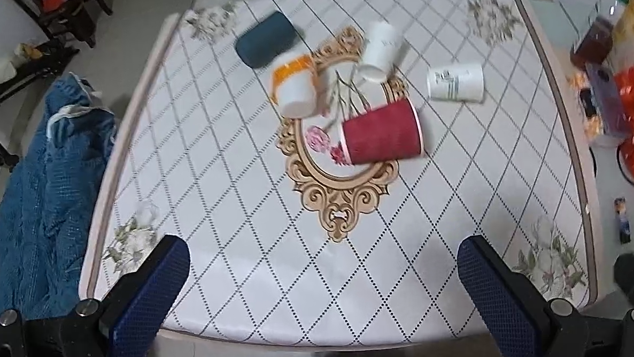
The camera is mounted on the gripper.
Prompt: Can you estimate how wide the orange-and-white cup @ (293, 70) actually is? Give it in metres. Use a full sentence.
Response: A gripper closing on the orange-and-white cup @ (293, 70) needs an opening of about 0.075 m.

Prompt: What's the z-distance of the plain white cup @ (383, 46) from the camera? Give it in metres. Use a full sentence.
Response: The distance from the camera to the plain white cup @ (383, 46) is 0.533 m.

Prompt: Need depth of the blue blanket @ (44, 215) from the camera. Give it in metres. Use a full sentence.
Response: The estimated depth of the blue blanket @ (44, 215) from the camera is 0.790 m.

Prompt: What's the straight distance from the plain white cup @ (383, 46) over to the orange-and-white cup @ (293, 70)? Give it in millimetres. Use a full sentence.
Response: The vector from the plain white cup @ (383, 46) to the orange-and-white cup @ (293, 70) has a length of 157 mm.

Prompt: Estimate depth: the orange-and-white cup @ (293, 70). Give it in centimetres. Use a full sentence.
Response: From the viewpoint of this photo, the orange-and-white cup @ (293, 70) is 51.4 cm away.

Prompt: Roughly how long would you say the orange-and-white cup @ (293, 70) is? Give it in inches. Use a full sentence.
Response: In real life, the orange-and-white cup @ (293, 70) is about 4.5 in long.

